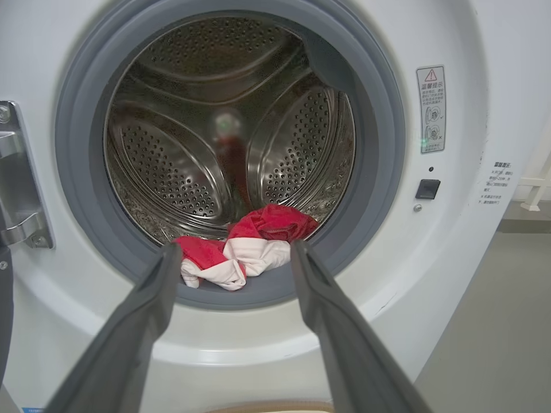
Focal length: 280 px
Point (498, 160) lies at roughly 30 centimetres from the camera.
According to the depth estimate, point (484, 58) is 26 centimetres from the camera.
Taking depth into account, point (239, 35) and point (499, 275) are 119 centimetres apart.
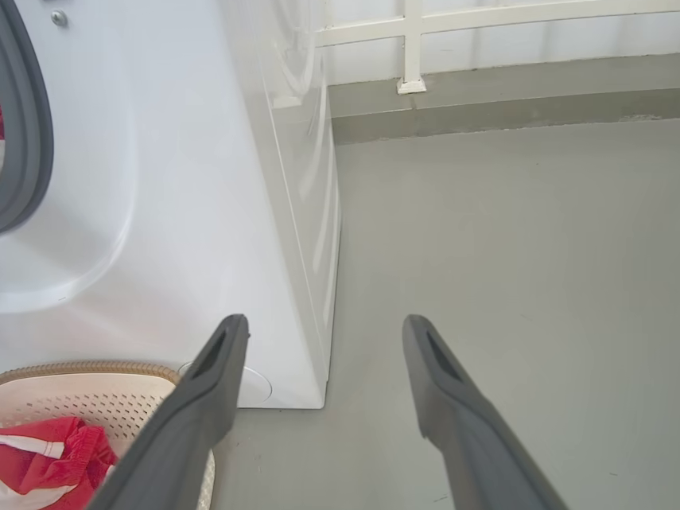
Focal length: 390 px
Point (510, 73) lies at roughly 116 centimetres from the camera.
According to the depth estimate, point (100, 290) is 34 centimetres from the camera.
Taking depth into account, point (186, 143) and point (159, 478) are 23 centimetres apart.
